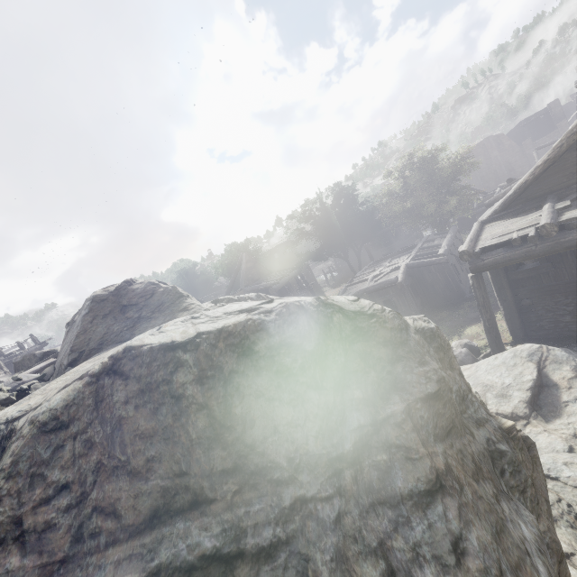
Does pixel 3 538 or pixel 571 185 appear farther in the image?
pixel 571 185

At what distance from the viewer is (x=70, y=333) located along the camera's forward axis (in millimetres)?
2818

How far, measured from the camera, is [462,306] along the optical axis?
54.9 ft

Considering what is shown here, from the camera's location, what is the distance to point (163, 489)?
116cm

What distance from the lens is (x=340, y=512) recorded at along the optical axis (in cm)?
125

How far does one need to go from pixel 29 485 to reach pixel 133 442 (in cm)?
35

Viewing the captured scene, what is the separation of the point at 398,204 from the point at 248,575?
100 ft

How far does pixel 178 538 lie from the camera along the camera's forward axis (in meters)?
1.06

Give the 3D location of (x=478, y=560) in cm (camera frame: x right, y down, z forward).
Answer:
(74, 105, 112)

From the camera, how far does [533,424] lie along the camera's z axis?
5.96 meters

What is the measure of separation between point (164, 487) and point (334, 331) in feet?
3.74

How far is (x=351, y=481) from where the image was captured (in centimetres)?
134

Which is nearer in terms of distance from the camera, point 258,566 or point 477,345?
point 258,566

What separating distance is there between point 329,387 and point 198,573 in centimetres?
92

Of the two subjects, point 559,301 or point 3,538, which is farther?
point 559,301

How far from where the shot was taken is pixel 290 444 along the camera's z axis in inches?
53.5

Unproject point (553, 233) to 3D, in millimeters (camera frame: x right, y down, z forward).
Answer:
(7359, -1542, 8023)

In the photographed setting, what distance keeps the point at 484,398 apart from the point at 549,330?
20.5 feet

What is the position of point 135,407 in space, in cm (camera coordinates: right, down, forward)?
(-64, 50, 121)

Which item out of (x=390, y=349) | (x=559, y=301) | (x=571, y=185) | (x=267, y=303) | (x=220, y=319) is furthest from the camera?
(x=559, y=301)

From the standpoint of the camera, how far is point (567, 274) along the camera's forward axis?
382 inches

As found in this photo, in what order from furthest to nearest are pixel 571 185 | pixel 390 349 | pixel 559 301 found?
1. pixel 559 301
2. pixel 571 185
3. pixel 390 349

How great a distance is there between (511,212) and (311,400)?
39.9ft
